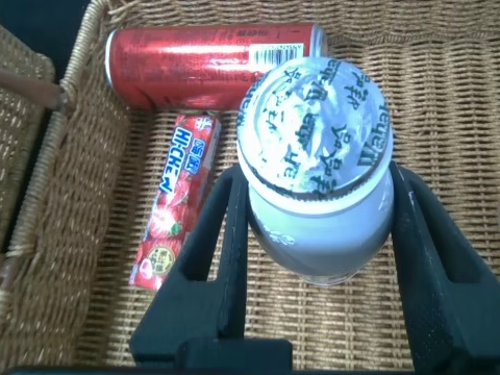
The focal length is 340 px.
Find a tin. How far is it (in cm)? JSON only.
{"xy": [180, 67], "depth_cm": 22.5}
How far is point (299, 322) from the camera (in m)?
0.211
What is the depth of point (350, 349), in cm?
20.1
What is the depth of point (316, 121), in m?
0.076
